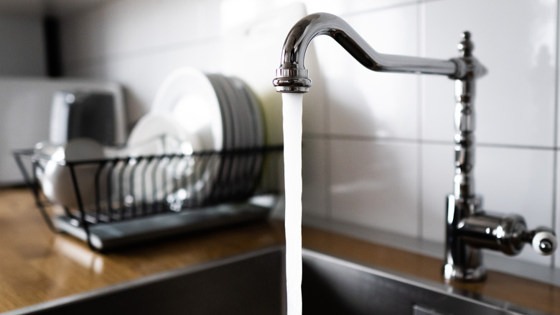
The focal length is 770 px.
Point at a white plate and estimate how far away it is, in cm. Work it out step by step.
Pixel: (192, 106)
Edges: (169, 75), (222, 147)
Size in the image = √((222 - 169)² + (147 - 75)²) = 89 px
Actual size ≈ 14.5 cm
Depth = focal length × actual size / size in the image = 770 × 14.5 / 89 = 125.4 cm
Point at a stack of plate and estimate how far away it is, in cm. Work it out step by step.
Pixel: (205, 128)
Edges: (155, 98), (261, 161)
Size in the image = √((261 - 155)² + (161 - 98)²) = 123 px
Actual size ≈ 19.6 cm
Depth = focal length × actual size / size in the image = 770 × 19.6 / 123 = 122.7 cm
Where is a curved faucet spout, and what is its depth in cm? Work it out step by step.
Pixel: (357, 50)
Edges: (283, 47), (485, 69)
Size in the image = √((485 - 283)² + (69 - 47)²) = 203 px
Actual size ≈ 22.1 cm
Depth = focal length × actual size / size in the image = 770 × 22.1 / 203 = 83.8 cm
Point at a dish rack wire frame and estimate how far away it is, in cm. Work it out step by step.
Pixel: (157, 206)
Edges: (32, 193), (276, 173)
Size in the image = √((276 - 32)² + (193 - 173)²) = 245 px
Actual size ≈ 38.2 cm
Depth = focal length × actual size / size in the image = 770 × 38.2 / 245 = 120.1 cm
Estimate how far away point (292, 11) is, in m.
1.19
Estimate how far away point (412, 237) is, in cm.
111.6
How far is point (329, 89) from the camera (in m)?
1.20
